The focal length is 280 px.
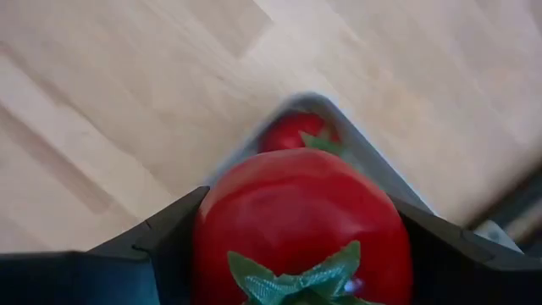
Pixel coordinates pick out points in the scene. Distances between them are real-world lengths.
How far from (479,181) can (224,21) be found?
11.58 inches

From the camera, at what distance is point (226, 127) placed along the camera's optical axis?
26.7cm

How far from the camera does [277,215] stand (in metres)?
0.066

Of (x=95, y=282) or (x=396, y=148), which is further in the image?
(x=396, y=148)

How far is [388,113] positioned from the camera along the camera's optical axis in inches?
10.34

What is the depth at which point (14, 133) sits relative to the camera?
27.0 centimetres

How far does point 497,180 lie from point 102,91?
1.313 feet

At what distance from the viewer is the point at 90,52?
0.834 feet

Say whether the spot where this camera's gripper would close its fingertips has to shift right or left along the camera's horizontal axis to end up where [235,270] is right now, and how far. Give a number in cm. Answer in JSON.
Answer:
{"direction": "left", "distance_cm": 1.9}

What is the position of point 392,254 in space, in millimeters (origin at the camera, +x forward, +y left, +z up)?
(68, -30, -25)

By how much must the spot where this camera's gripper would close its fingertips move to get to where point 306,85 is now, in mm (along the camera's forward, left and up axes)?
(149, -22, 83)

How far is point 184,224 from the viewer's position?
0.076 metres

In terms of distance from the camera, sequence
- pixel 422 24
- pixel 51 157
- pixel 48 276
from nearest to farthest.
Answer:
pixel 48 276
pixel 422 24
pixel 51 157

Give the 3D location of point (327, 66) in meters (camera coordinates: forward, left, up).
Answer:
(0.255, -0.051, 0.081)

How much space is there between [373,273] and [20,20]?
0.348m

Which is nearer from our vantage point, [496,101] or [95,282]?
[95,282]

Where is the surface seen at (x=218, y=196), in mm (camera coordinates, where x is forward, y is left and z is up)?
(76, 15, -12)

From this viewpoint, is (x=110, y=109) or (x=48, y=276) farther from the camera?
(x=110, y=109)

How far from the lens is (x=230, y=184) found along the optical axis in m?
0.076

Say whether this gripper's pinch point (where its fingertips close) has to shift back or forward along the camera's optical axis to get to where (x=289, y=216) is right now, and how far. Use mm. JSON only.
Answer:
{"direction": "back", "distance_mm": 44}

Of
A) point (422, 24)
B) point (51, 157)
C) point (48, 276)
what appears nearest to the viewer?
point (48, 276)

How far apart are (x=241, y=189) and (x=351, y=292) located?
0.116 feet

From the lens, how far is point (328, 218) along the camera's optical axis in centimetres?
6.5

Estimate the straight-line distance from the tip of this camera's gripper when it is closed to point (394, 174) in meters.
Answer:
0.198

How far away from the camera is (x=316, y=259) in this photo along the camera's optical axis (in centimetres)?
6.2

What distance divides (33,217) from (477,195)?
0.462 metres

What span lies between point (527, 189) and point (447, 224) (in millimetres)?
280
